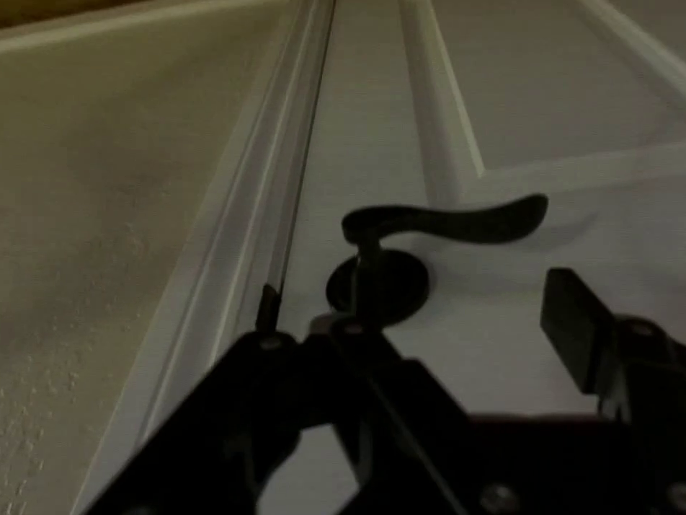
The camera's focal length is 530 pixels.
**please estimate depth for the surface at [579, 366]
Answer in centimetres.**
14.1 cm

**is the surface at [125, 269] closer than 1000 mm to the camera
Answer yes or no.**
Yes

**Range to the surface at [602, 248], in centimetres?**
31.1 cm

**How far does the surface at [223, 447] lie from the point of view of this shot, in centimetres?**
8.7 cm

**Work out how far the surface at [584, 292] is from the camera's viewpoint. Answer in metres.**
0.143 m

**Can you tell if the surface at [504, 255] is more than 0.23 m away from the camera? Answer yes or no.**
Yes

